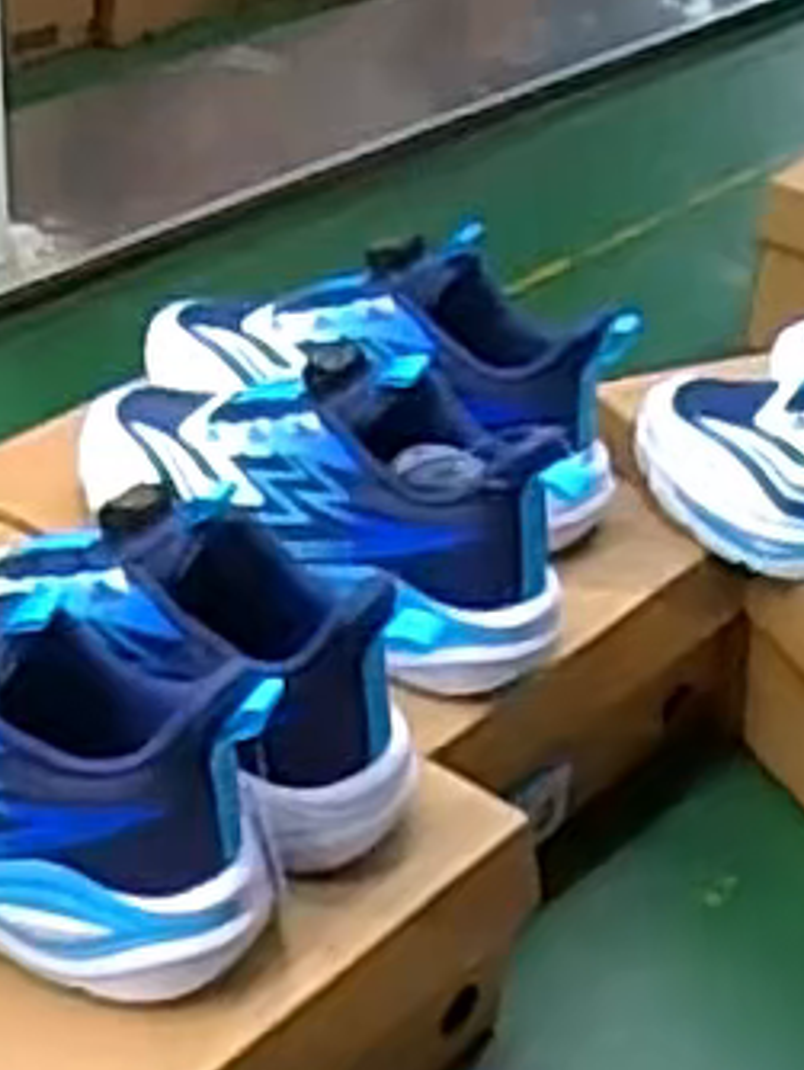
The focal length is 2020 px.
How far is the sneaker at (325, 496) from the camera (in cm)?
86.2
